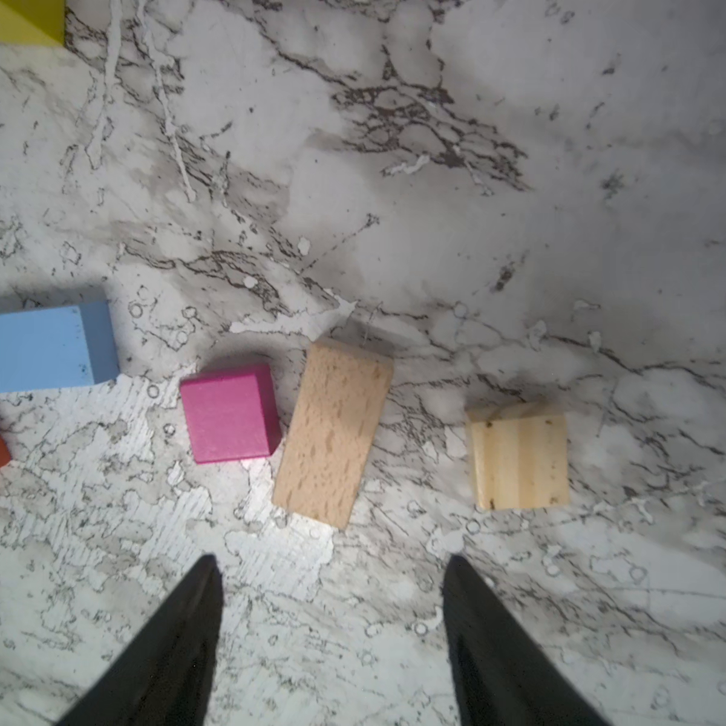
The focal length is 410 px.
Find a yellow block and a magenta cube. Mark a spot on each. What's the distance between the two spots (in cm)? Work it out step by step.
Yellow block: pixel (2, 26), depth: about 13.6 cm
Magenta cube: pixel (227, 399), depth: about 14.4 cm
Difference in the image plane: about 13.9 cm
Depth difference = 14.4 - 13.6 = 0.8 cm
Total distance = sqrt(difference in the image plane^2 + depth difference^2) = sqrt(13.9^2 + 0.8^2) = 13.9 cm
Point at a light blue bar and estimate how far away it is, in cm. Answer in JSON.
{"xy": [50, 346], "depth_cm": 15.0}
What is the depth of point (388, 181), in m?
0.138
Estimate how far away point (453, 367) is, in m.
0.146
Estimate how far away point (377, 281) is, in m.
0.145
